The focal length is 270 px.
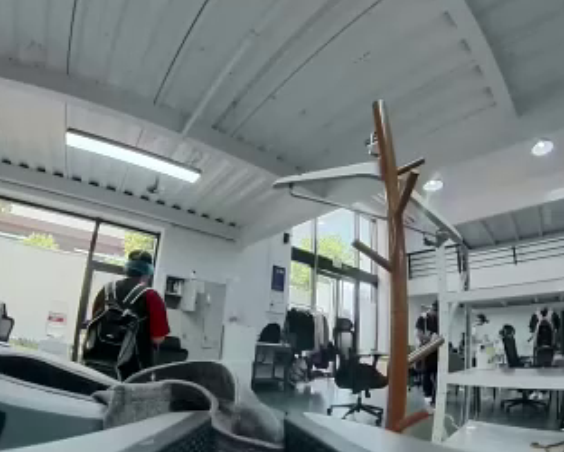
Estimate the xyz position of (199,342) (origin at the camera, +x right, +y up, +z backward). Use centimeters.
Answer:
(-108.6, -153.0, -327.5)

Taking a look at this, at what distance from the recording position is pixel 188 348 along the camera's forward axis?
10.358ft

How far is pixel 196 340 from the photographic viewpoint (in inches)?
128.12

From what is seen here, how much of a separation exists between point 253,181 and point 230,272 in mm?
1585

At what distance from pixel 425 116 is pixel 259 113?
4.539 feet

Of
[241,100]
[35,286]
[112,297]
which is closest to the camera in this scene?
[112,297]

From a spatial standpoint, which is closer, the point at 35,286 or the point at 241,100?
the point at 241,100

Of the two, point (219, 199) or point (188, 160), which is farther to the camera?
point (219, 199)

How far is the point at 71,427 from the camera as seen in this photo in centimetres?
7.8

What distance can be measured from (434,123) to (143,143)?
2.753 metres

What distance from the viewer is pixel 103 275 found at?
329.8 centimetres

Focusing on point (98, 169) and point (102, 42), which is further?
point (98, 169)

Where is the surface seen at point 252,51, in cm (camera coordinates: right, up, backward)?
(-18.0, 119.9, -176.2)

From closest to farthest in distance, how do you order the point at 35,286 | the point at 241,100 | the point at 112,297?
the point at 112,297 → the point at 241,100 → the point at 35,286

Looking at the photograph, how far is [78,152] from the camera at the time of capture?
274.5 centimetres

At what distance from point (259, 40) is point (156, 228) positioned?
3033mm

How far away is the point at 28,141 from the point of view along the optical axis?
7.971 feet

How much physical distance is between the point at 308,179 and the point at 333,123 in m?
2.021

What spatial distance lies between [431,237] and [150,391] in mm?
624

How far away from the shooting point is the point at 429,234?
0.580 meters

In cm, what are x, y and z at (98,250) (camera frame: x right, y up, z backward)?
(-258.9, -26.8, -336.9)

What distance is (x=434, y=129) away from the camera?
7.473 feet

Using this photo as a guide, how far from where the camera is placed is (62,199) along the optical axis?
315.3 cm
